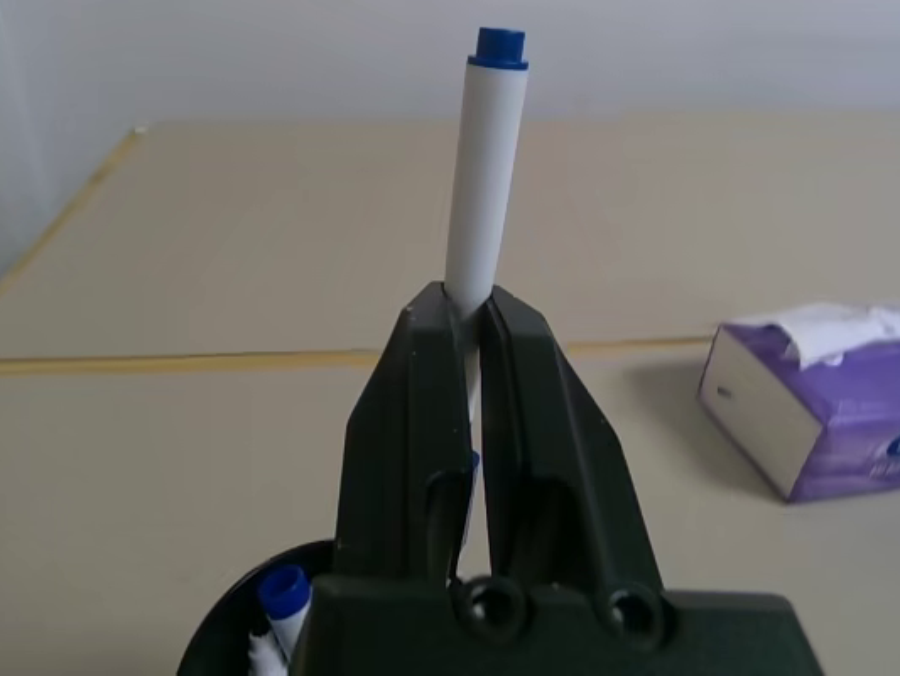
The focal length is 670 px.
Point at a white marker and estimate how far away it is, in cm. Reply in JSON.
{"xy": [497, 75], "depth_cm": 10.6}
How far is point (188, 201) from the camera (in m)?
0.674
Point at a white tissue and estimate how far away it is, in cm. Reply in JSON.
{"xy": [823, 330], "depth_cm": 36.0}
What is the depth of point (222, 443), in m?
0.386
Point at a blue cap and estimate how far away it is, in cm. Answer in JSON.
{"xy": [282, 590], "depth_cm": 17.7}
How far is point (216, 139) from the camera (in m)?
0.837
